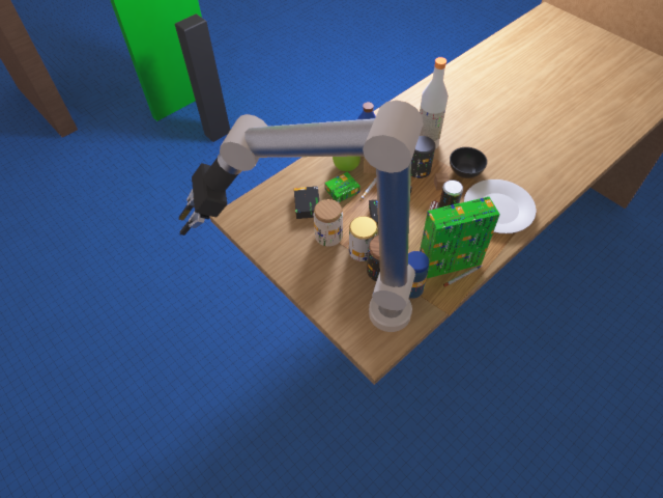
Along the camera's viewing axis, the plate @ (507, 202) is 1.56 m out.
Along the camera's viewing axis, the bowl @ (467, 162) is 1.65 m out.
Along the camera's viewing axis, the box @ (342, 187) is 1.58 m out.
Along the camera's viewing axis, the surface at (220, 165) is 1.17 m out.
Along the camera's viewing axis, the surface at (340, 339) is 1.32 m out.
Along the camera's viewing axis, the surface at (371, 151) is 0.88 m out.
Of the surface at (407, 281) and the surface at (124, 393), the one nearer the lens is the surface at (407, 281).
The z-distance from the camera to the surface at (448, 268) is 1.41 m.
